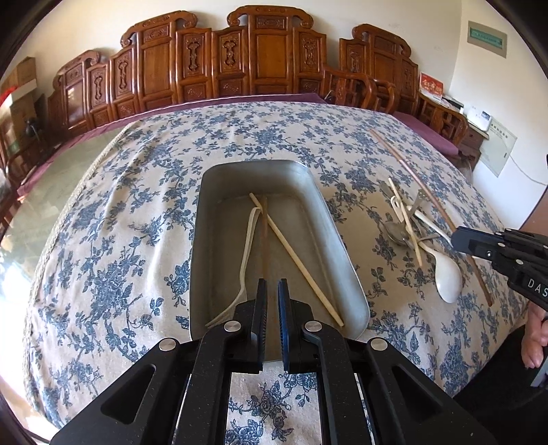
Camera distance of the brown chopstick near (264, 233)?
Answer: Around 0.235 m
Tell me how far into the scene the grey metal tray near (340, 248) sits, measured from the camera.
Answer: Around 0.167 m
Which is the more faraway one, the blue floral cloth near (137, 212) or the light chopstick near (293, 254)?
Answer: The blue floral cloth
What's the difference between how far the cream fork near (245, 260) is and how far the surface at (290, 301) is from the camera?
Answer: Around 0.108 m
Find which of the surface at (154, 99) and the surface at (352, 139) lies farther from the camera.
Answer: The surface at (154, 99)
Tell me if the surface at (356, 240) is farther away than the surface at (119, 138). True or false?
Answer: False
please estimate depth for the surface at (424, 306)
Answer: Around 0.180 m
